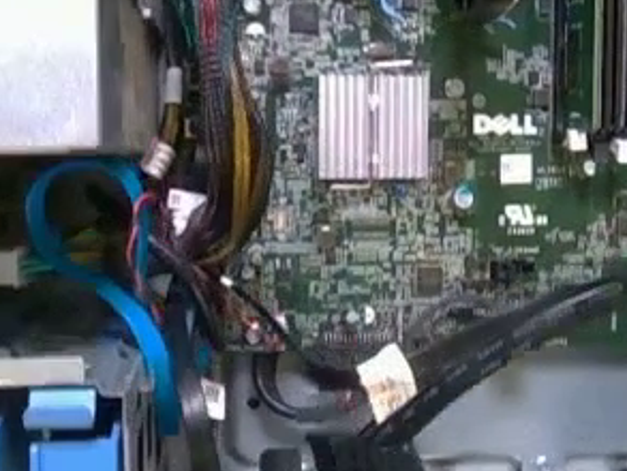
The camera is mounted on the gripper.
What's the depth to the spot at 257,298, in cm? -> 34.3 centimeters
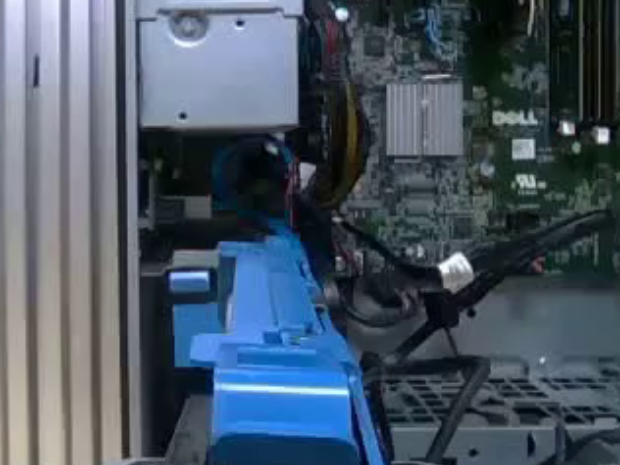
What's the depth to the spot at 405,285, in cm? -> 46.3 centimeters
